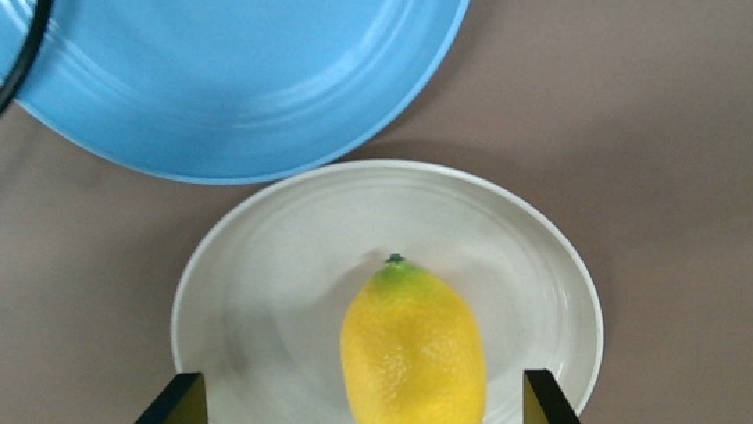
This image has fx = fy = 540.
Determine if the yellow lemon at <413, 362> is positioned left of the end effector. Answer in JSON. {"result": false}
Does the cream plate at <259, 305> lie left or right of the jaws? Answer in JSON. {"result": "left"}
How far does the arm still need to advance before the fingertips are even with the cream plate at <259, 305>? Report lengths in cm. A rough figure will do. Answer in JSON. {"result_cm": 9}
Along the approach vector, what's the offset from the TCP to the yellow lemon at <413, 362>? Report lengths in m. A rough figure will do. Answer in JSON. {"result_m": 0.04}
